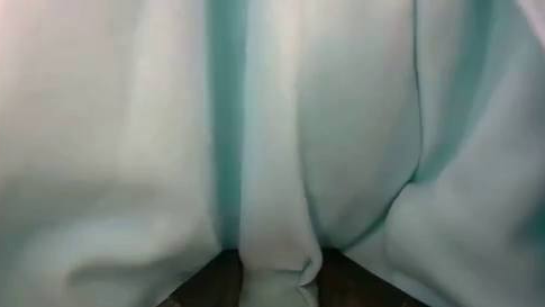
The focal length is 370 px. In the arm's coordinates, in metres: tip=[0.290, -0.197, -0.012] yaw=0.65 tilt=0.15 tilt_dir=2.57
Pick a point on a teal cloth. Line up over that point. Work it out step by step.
Teal cloth: pixel (272, 253)
Spot straight below the gripper: (276, 269)
Offset right in the picture ≈ -0.001 m
Offset up in the picture ≈ 0.008 m
Picture right, in the arm's axes = (cos(yaw), sin(yaw)) = (cos(0.65), sin(0.65)) = (0.796, 0.605)
Picture up, in the arm's axes = (-sin(yaw), cos(yaw)) = (-0.605, 0.796)
Move = offset right × picture right + offset up × picture up = -0.001 × (0.796, 0.605) + 0.008 × (-0.605, 0.796) = (-0.006, 0.006) m
Goal = tip + move = (0.290, -0.197) + (-0.006, 0.006) = (0.284, -0.191) m
Length of the move = √((-0.006)² + 0.006²) = 0.008 m
Already lined up (within 0.02 m)? 0.008 < 0.02, so yes
